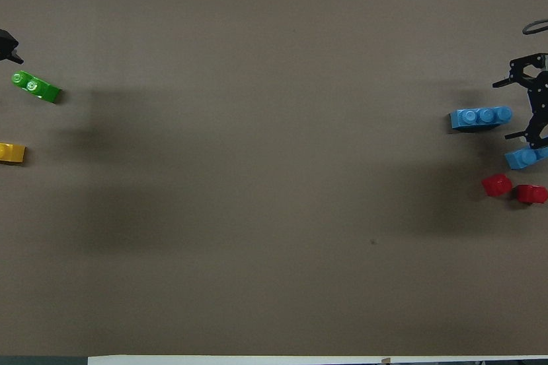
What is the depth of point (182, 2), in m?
0.886
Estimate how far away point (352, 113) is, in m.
0.863
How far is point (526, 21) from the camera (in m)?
0.879
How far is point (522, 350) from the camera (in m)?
0.814
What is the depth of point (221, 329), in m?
0.815
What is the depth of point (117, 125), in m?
0.856
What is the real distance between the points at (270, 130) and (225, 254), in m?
0.245
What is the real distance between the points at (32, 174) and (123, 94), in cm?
22.2
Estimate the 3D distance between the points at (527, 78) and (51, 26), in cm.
86.8
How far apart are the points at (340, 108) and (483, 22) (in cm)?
32.8
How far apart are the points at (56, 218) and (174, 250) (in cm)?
22.7
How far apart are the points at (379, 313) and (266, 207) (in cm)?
27.8
